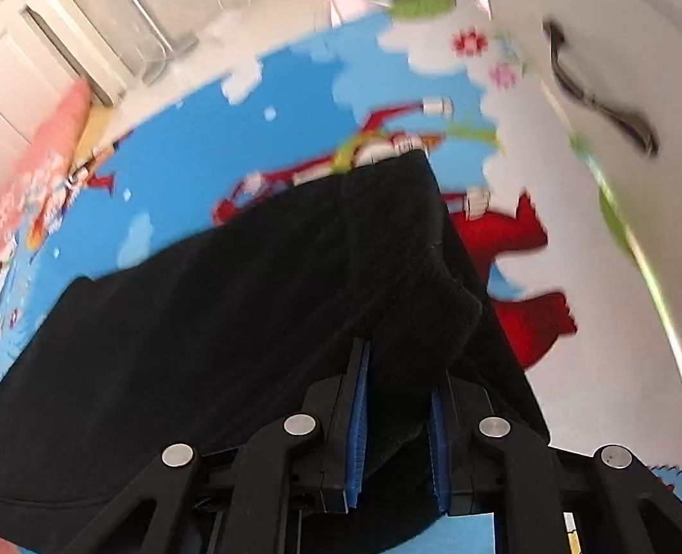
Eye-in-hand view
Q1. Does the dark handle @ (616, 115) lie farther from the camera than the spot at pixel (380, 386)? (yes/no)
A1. yes

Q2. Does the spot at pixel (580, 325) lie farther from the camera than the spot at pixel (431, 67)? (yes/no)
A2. no

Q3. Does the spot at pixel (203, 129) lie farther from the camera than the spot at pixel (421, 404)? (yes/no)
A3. yes

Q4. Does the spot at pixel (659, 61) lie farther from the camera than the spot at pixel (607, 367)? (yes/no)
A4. no

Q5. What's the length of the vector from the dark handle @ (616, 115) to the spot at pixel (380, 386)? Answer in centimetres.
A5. 17 cm

